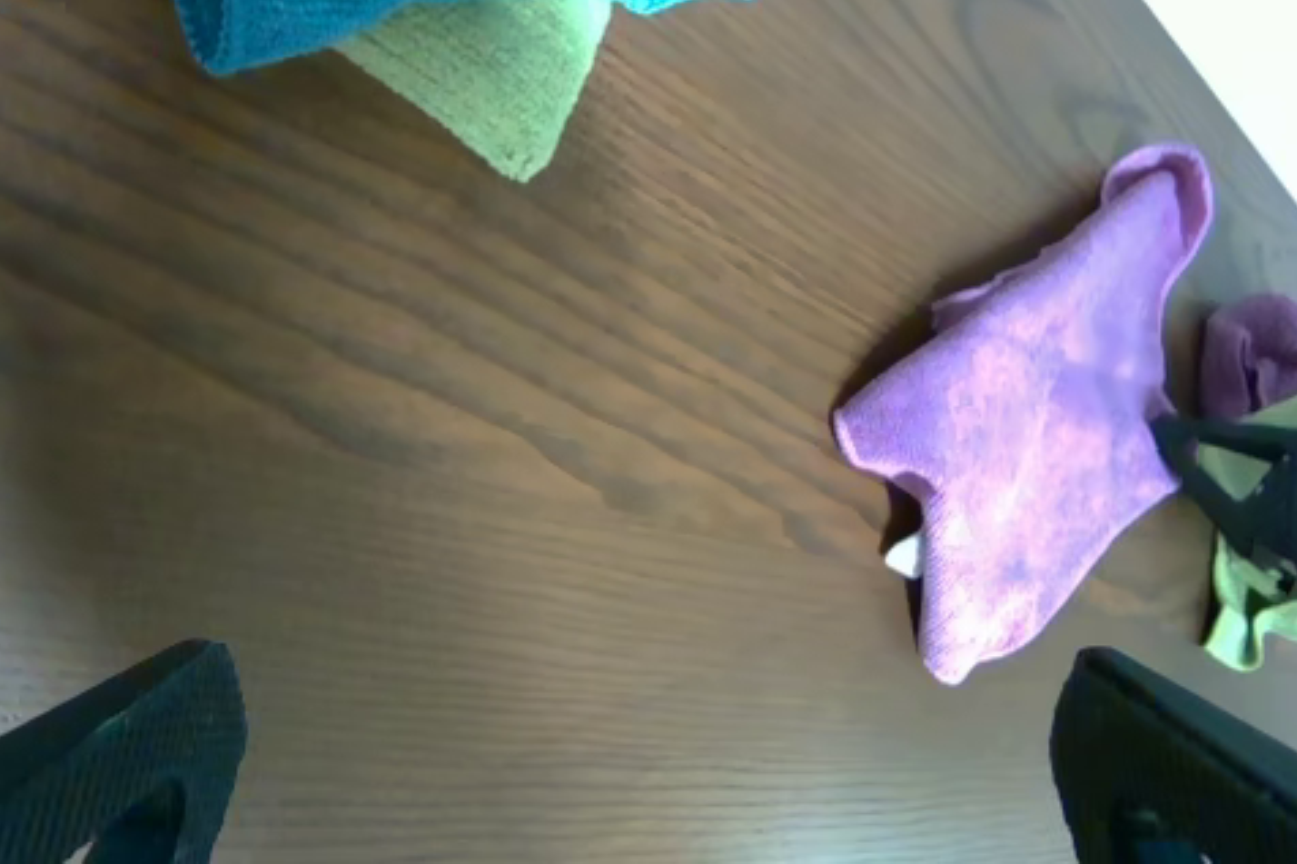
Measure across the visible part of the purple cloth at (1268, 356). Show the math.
Real size: about 6.7 cm
Edges: (1249, 298), (1283, 398)
Size in the image = sqrt((1283 - 1249)^2 + (398 - 298)^2) = 106 px
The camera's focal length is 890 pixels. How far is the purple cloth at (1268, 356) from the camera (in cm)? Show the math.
Depth = focal length * real size / size in the image = 890 * 6.7 / 106 = 56.3 cm
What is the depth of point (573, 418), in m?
0.255
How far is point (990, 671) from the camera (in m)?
0.401
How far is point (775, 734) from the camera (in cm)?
31.1
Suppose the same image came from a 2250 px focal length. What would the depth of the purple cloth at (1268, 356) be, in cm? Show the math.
Depth = focal length * real size / size in the image = 2250 * 6.7 / 106 = 142.2 cm
